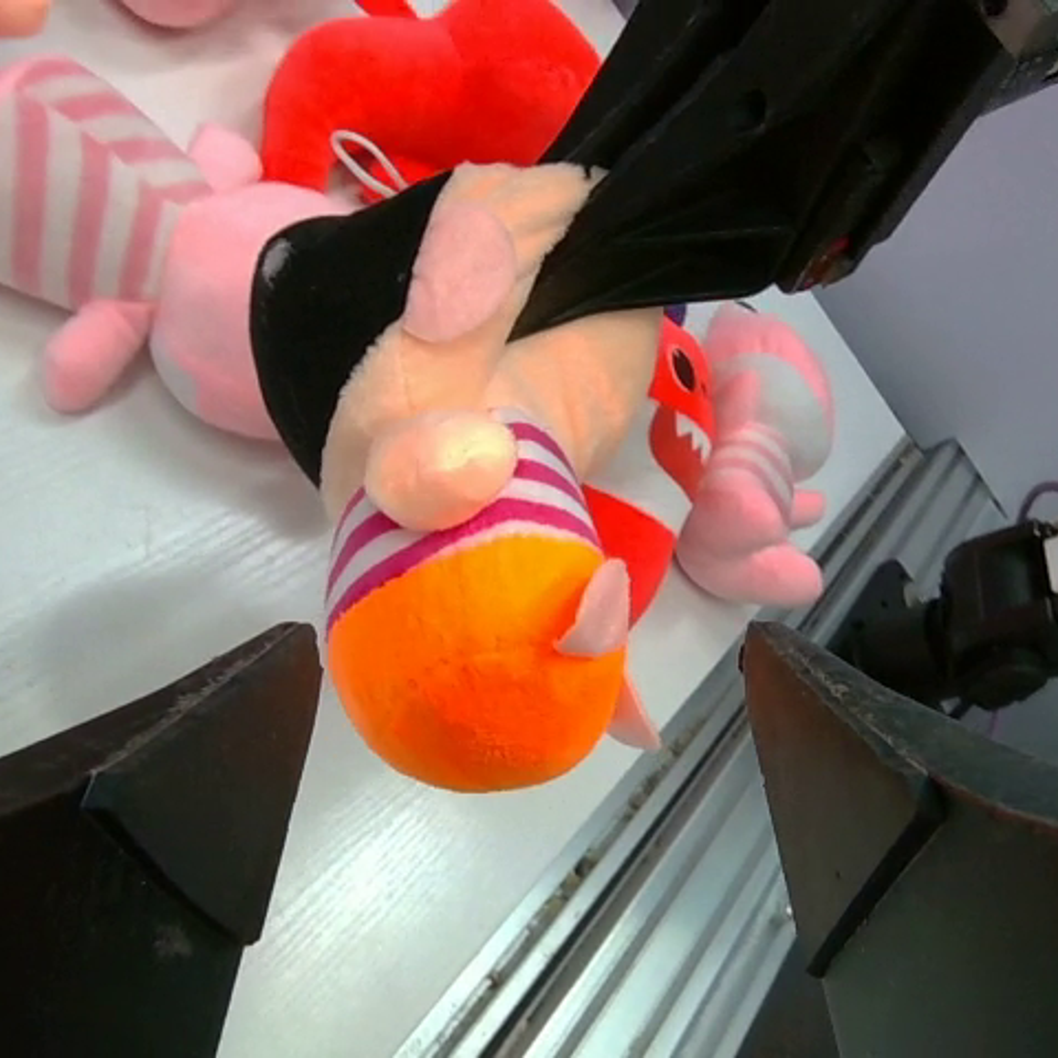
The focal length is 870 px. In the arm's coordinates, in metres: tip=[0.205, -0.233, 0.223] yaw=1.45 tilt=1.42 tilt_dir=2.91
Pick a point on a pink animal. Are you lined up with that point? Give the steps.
Pink animal: at (45, 188)
Spot straight below the gripper: (479, 665)
Offset right in the image ≈ -0.107 m
Offset up in the image ≈ 0.188 m
Image right, in the arm's axes = (cos(yaw), sin(yaw)) = (cos(1.45), sin(1.45)) = (0.121, 0.993)
Image up, in the arm's axes = (-sin(yaw), cos(yaw)) = (-0.993, 0.121)
Move = offset right * image right + offset up * image up = -0.107 * (0.121, 0.993) + 0.188 * (-0.993, 0.121) = (-0.200, -0.084) m
Goal = tip + move = (0.205, -0.233) + (-0.200, -0.084) = (0.005, -0.317) m
Length of the move = sqrt((-0.200)^2 + (-0.084)^2) = 0.217 m
Lined up (within 0.02 m)? 0.217 >= 0.02, so no
